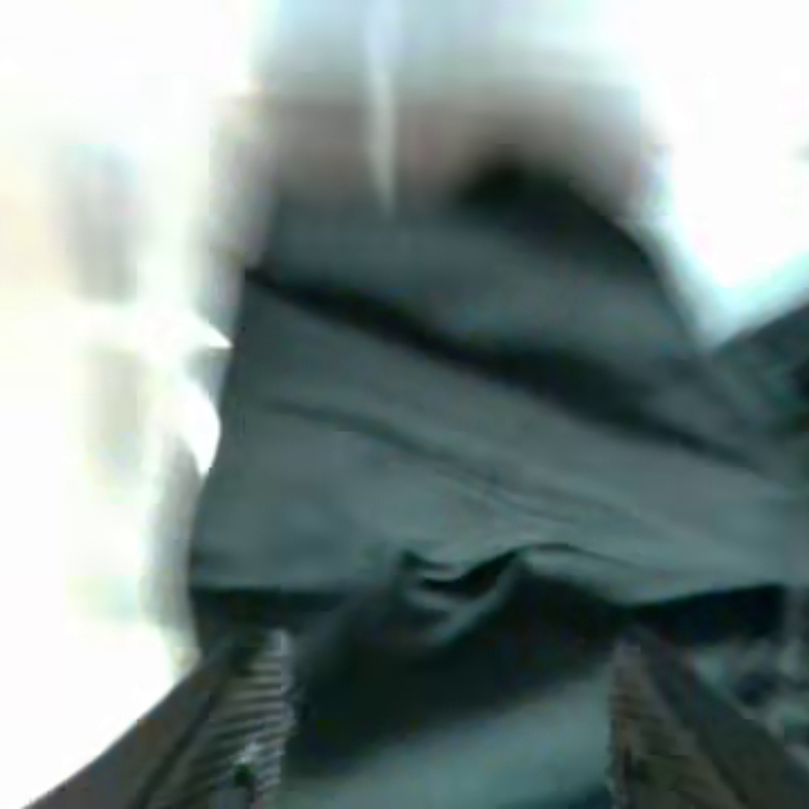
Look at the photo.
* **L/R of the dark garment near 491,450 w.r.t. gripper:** Right.
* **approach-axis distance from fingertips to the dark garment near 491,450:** 108 mm.
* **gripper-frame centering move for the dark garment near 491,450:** Right: 18 mm, down: 29 mm.
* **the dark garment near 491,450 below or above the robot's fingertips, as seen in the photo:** Above.
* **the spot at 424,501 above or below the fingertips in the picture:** Above.
